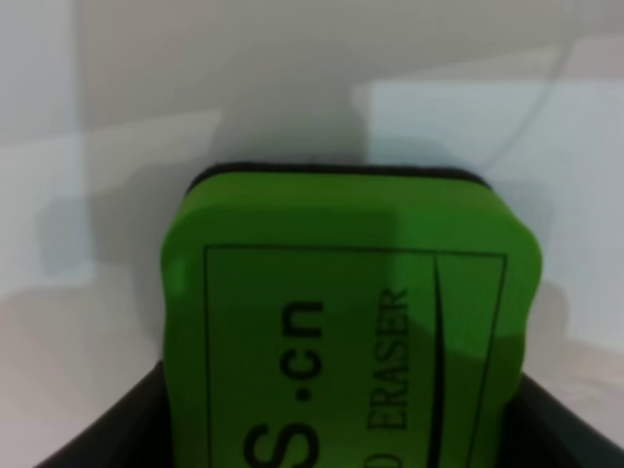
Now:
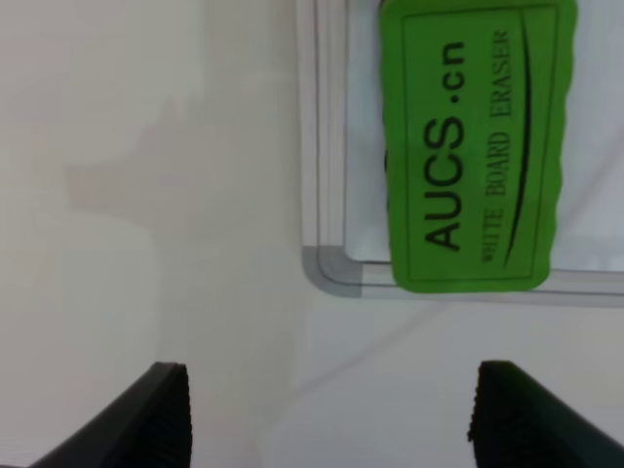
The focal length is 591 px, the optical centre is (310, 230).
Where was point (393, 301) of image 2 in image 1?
out of view
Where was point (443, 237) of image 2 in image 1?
out of view
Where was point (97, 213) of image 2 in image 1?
out of view
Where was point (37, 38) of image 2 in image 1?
out of view
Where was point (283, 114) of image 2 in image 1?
out of view
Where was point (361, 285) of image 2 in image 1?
out of view
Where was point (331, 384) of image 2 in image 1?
out of view
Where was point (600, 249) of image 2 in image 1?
out of view
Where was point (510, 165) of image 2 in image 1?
out of view
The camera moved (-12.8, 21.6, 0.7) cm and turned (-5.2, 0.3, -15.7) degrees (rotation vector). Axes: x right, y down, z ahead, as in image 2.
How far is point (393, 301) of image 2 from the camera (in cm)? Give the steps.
Same point in image 1: out of view, so can't triangulate
Depth by eye ≈ 26.2 cm
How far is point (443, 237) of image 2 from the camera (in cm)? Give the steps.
Same point in image 1: out of view, so can't triangulate
Depth by eye ≈ 21.6 cm
